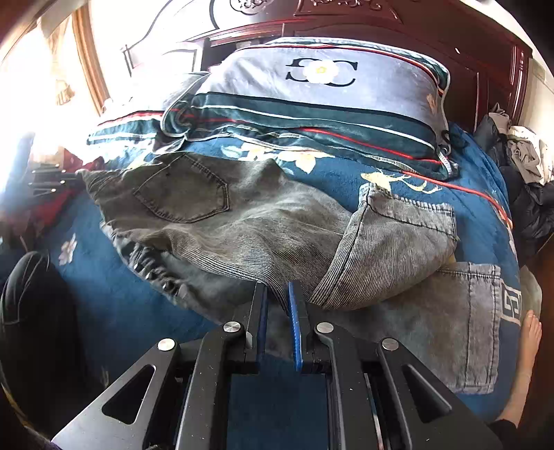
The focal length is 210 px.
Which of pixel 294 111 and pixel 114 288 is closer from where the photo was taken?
pixel 114 288

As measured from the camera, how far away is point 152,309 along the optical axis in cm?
21.9

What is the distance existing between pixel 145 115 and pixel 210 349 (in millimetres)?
694

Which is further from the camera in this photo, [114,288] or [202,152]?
[202,152]

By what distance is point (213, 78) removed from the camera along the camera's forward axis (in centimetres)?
48.3

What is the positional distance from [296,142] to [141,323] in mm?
412

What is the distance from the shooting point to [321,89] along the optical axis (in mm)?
396

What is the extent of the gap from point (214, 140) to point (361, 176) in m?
0.346

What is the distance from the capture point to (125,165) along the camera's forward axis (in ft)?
1.535

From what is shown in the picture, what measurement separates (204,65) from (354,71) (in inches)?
26.31

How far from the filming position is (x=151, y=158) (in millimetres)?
467

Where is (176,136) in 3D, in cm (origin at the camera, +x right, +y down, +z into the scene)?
(-26.0, -25.0, 48.1)

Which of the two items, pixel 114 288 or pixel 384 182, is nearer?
pixel 114 288

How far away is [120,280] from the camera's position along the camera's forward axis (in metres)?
0.245

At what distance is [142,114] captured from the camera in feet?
1.648

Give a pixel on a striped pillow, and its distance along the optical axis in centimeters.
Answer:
[329, 100], 38.9 centimeters

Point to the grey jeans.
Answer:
(263, 222)

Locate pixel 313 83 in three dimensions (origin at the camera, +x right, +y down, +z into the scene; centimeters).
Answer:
(8.9, -34.2, 40.3)

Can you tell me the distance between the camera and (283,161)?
1.254 feet
